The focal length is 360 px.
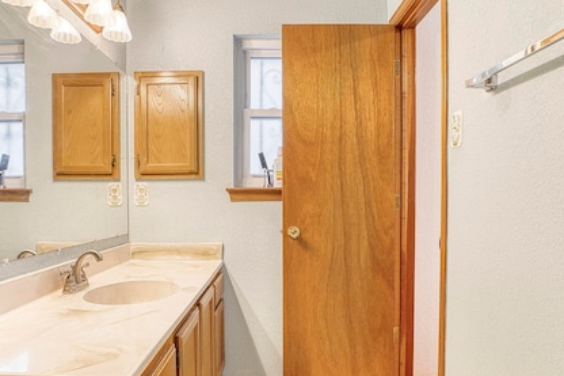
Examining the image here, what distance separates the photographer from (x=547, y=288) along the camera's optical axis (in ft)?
2.97

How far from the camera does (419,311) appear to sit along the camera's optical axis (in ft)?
7.49

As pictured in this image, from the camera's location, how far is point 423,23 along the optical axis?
7.58ft

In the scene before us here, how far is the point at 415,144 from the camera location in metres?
2.17

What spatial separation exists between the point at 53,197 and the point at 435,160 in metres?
2.07

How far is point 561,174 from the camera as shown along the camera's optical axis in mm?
862

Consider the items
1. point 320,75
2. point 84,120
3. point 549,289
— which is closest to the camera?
point 549,289

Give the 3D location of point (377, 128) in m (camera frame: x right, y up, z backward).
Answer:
(0.54, 0.34, -2.08)

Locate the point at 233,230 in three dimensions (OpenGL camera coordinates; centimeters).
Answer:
(-29, -25, -220)

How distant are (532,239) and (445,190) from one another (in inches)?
20.7

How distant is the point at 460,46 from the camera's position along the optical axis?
1370 mm

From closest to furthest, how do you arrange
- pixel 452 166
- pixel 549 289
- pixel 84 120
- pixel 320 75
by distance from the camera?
pixel 549 289
pixel 452 166
pixel 84 120
pixel 320 75

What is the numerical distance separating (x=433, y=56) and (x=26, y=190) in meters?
2.27

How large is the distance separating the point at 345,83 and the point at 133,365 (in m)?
1.75

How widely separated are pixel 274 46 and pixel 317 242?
1266 mm

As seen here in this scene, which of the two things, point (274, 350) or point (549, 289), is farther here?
point (274, 350)

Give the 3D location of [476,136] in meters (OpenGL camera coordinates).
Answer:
(0.66, 0.18, -1.26)

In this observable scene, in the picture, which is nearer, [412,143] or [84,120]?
[84,120]

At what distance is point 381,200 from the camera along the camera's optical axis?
6.85 ft

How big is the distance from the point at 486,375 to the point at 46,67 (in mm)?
1950

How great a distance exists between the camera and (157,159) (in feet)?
7.12

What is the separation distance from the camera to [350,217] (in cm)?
208

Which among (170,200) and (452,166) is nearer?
(452,166)
